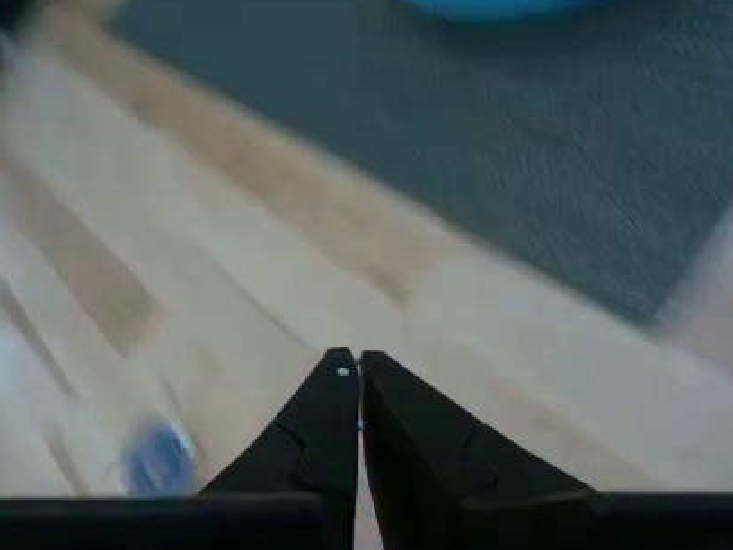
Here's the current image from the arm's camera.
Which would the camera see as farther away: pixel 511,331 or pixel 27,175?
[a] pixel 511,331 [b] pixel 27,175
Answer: [b]
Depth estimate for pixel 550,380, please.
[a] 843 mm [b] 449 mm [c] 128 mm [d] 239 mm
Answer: [d]
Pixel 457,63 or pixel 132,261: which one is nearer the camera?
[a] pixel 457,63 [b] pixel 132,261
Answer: [a]
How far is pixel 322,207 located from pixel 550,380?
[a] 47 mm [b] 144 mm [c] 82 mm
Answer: [b]
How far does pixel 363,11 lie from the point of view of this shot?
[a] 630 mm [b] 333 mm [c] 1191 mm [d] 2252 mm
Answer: [b]
